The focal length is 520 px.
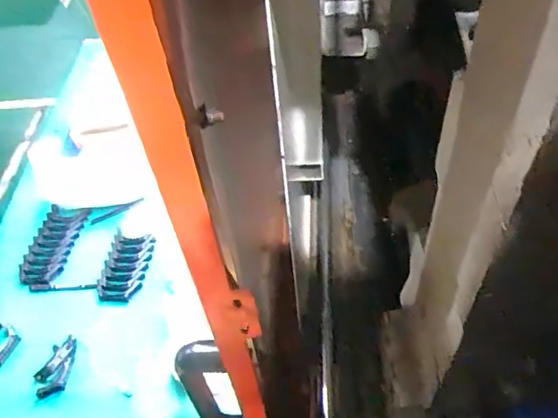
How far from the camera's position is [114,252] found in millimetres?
1065

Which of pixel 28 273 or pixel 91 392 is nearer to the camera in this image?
pixel 91 392

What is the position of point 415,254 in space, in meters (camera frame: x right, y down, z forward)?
(0.153, 0.051, 0.579)

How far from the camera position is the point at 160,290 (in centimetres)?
99.4

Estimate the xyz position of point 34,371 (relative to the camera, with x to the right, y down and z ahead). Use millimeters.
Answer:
(-430, 286, 908)

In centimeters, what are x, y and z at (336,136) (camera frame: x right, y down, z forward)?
(9.6, -12.2, 86.9)

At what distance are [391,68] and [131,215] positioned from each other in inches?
24.84

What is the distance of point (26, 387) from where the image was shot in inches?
35.11

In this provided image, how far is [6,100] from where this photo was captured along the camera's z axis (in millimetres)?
2330

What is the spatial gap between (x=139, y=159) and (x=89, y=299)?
0.329m

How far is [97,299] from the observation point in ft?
3.287

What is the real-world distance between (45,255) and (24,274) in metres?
0.053

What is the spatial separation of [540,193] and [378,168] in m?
0.611

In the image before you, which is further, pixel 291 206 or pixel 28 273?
pixel 28 273

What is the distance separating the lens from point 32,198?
113.5 centimetres

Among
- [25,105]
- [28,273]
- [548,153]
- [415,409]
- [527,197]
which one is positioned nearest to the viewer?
[548,153]

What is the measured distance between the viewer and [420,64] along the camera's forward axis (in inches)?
31.03

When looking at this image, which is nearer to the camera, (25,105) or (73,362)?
(73,362)

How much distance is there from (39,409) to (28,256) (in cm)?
32.4

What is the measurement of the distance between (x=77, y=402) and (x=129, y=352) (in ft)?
0.378

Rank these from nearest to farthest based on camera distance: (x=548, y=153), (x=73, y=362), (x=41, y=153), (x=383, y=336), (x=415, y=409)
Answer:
(x=548, y=153)
(x=415, y=409)
(x=383, y=336)
(x=73, y=362)
(x=41, y=153)

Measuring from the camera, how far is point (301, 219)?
2.727 feet

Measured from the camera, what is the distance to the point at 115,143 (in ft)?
3.891
